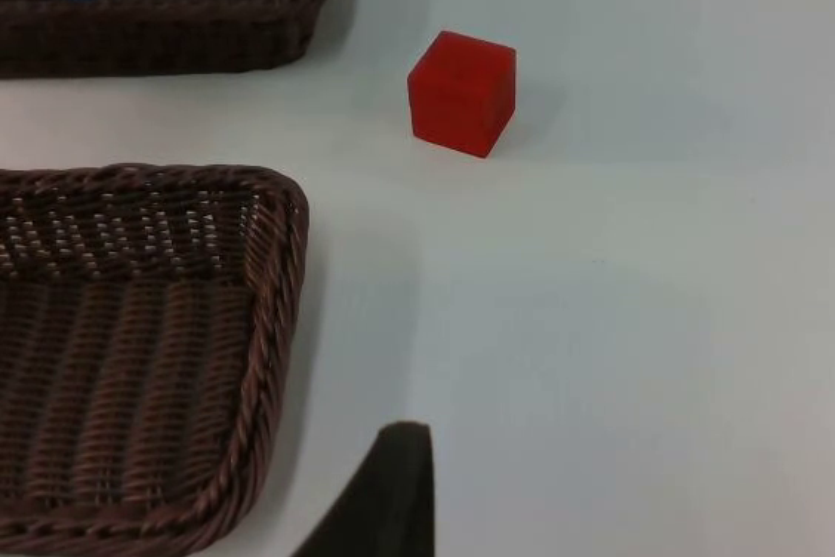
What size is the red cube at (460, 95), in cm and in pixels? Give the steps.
True size: about 6.4 cm
Edges: (446, 145), (477, 40)
Size in the image = sqrt((477 - 446)^2 + (145 - 40)^2) = 109 px
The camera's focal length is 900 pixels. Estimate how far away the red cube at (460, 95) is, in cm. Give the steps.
Depth = focal length * true size / size in the image = 900 * 6.4 / 109 = 52.8 cm
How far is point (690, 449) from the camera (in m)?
0.413
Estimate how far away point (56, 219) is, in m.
0.460
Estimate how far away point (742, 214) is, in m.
0.504
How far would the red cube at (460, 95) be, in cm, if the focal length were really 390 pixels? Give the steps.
Depth = focal length * true size / size in the image = 390 * 6.4 / 109 = 22.9 cm
